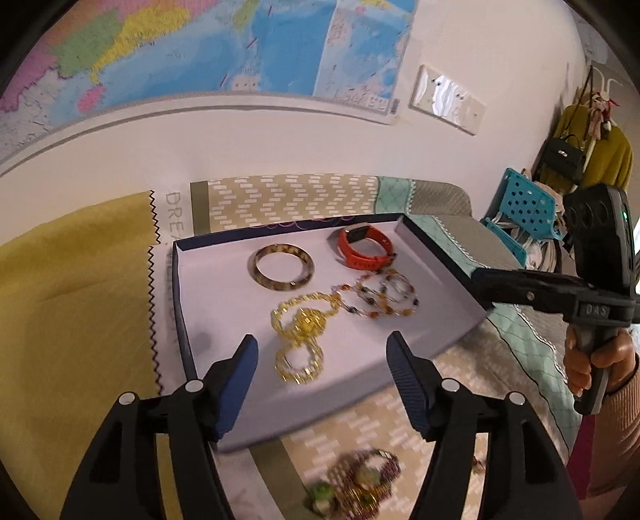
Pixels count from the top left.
Input: What's the camera's distance to the point at (362, 329), in millimetres?
Output: 215
Input: Which sits further from the lens, the blue plastic stool at (520, 212) or the point at (494, 350)?
Output: blue plastic stool at (520, 212)
Input: From the viewpoint of this shot, is the box at (353, 360) under 350 mm away?
Output: yes
Input: Any idea how far the box at (353, 360) is from the blue plastic stool at (520, 212), in millimetres?
Output: 856
Input: Is it the point at (418, 463) or the point at (323, 223) that's closer to the camera?
Output: point at (418, 463)
Input: Estimate the distance from the camera to the point at (431, 93). [millimetres]
Output: 310
Input: Let me check the distance from the point at (418, 463) to the point at (431, 93). [millimetres]
Output: 512
Input: In this picture, how far from the camera is the point at (366, 321), in millimetres?
Output: 222
